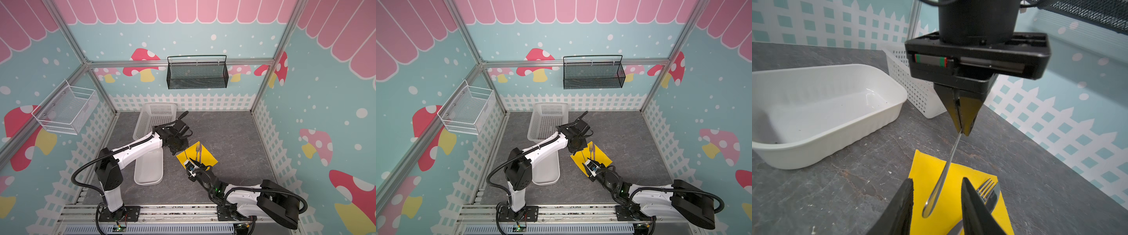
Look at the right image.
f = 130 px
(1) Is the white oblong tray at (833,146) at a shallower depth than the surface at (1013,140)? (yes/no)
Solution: Yes
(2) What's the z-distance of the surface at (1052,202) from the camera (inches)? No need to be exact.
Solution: 12 inches
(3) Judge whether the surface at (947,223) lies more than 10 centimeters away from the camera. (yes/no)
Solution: Yes
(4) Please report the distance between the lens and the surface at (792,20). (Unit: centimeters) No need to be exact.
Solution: 43 centimeters
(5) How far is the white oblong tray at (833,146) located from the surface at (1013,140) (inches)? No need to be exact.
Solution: 19 inches
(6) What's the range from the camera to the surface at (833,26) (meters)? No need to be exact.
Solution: 0.52 meters
